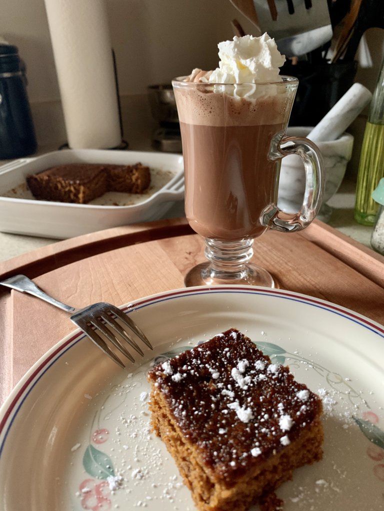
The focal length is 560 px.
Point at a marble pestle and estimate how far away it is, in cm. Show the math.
Position in the image: (341, 114)
Edges: (314, 142), (366, 88)
Span in the image = sqrt((366 - 314)^2 + (142 - 88)^2) = 75 px
Actual span: about 7.0 cm
Depth = focal length * actual span / span in the image = 560 * 7.0 / 75 = 52.3 cm
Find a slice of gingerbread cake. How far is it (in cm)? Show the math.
Position in the image: (87, 181)
Edges: (28, 186), (150, 176)
Span in the image = sqrt((150 - 28)^2 + (186 - 176)^2) = 122 px
Actual span: about 14.1 cm
Depth = focal length * actual span / span in the image = 560 * 14.1 / 122 = 64.7 cm
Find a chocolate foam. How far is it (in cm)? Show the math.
Position in the image: (231, 105)
Edges: (177, 104), (291, 106)
Span in the image = sqrt((291 - 177)^2 + (106 - 104)^2) = 114 px
Actual span: about 8.0 cm
Depth = focal length * actual span / span in the image = 560 * 8.0 / 114 = 39.3 cm
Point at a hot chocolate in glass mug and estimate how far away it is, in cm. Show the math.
Position in the image: (239, 158)
Edges: (237, 283), (246, 36)
Span in the image = sqrt((246 - 237)^2 + (283 - 36)^2) = 247 px
Actual span: about 18.2 cm
Depth = focal length * actual span / span in the image = 560 * 18.2 / 247 = 41.3 cm
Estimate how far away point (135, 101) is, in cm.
83.8
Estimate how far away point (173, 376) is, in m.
0.342
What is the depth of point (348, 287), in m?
0.432
